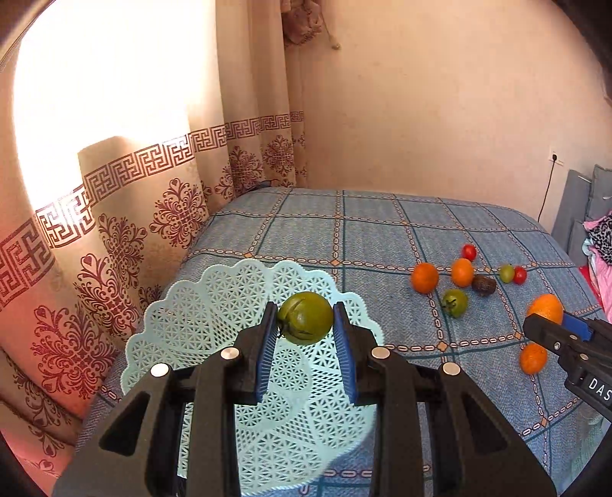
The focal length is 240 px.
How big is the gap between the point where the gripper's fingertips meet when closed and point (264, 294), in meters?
0.121

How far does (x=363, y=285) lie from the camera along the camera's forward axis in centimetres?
28.5

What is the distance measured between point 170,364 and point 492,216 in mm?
644

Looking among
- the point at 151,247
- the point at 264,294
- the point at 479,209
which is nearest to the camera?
the point at 264,294

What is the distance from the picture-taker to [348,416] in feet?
0.447

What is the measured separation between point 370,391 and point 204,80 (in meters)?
0.537

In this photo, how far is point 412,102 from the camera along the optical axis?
2.743 ft

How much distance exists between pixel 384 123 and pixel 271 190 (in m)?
0.724

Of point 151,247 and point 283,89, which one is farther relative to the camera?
point 283,89

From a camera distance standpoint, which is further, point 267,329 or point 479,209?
point 479,209

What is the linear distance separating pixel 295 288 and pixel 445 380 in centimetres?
19.0

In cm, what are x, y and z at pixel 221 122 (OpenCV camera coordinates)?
(-17.6, -27.6, 43.0)

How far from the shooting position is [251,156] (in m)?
0.586

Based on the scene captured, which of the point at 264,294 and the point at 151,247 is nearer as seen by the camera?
the point at 264,294

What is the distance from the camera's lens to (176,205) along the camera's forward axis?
0.365m

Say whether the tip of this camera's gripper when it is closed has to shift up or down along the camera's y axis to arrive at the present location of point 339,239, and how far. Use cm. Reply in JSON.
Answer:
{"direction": "up", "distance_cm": 5.2}

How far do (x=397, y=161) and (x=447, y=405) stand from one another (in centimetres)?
114.8

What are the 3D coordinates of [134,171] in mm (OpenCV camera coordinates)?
(-281, -132, 302)

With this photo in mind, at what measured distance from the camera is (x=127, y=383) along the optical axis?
12.5cm

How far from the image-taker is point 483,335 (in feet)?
0.669

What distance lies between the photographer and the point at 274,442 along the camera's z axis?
0.136 m

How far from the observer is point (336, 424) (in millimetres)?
136

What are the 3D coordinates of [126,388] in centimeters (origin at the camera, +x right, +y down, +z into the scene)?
(-13.6, 10.6, 11.9)

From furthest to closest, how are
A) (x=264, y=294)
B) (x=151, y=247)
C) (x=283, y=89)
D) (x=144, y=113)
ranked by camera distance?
(x=283, y=89) > (x=151, y=247) > (x=144, y=113) > (x=264, y=294)

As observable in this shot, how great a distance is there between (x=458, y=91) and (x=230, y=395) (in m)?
1.281

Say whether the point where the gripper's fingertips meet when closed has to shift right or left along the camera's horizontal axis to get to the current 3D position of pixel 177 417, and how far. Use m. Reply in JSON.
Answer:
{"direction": "left", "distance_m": 0.041}

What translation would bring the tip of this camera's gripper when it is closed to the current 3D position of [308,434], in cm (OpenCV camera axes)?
(0.4, 10.3, 0.8)
